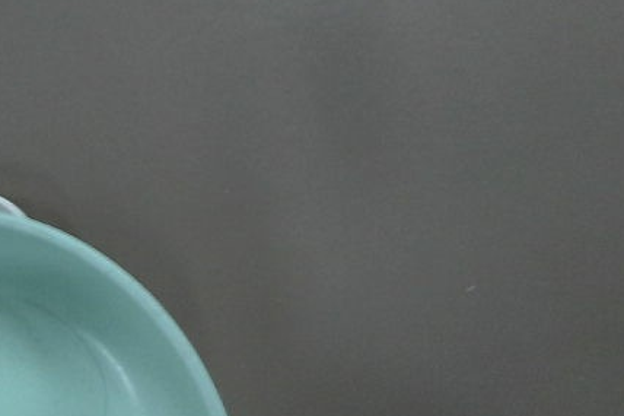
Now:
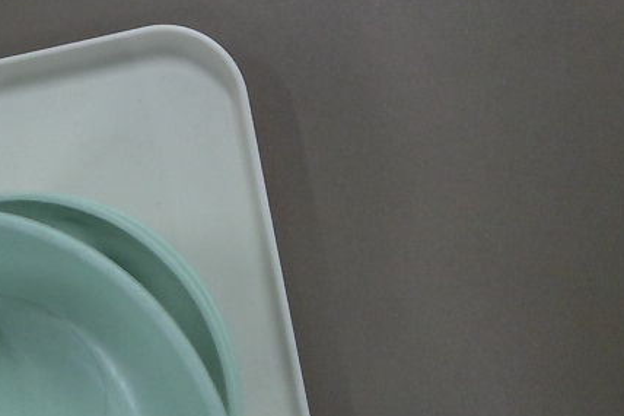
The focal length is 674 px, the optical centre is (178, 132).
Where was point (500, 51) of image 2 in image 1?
[255, 209]
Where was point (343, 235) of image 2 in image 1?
hidden
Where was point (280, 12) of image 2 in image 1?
[75, 171]
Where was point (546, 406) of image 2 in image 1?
out of view
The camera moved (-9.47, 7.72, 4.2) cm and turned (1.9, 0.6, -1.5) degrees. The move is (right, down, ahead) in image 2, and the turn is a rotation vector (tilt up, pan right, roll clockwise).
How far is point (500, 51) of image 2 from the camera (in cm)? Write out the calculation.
In image 1: (255, 209)
Lens distortion: small
Corrected for the turn = (255, 209) rotated by (-1.9, -0.6, 1.5) degrees = (246, 234)
Shift in x = 246 - 500 = -254 px
Pixels from centre = 246 - 178 = 68 px
Depth = (focal length · move right - pixels from centre · move ahead) / shift = (674 · (-9.47) - 68 · 4.2) / (-254) = (-6382.78 - 285.6) / (-254) = -6668.38 / (-254) = 26.3 cm
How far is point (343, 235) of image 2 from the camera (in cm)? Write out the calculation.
In image 1: hidden, so can't triangulate
Depth ≈ 26.4 cm
